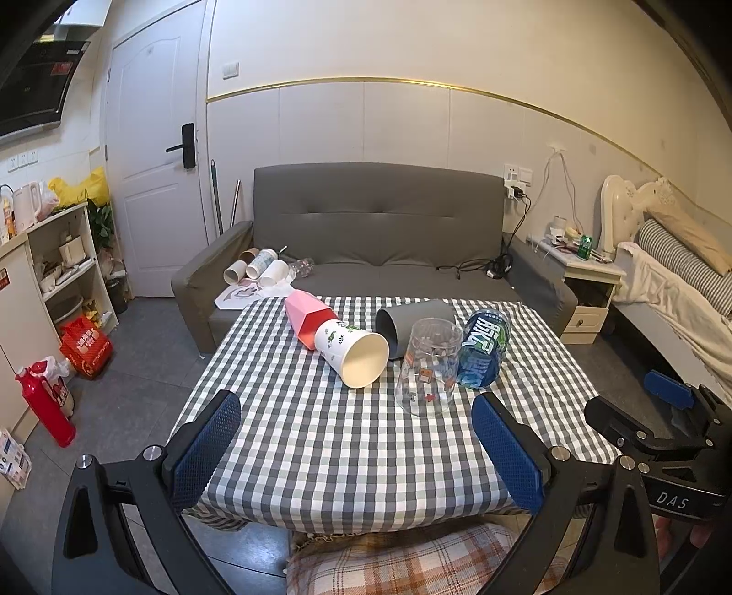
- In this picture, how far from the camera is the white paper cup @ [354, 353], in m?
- about 0.336 meters
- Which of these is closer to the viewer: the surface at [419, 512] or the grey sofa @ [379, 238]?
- the surface at [419, 512]
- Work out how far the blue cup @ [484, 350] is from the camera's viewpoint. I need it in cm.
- about 30.2 centimeters
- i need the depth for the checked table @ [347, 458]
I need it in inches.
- about 10.1 inches
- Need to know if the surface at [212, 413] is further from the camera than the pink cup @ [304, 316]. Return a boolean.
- false
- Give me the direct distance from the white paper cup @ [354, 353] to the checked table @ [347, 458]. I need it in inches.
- about 5.0 inches
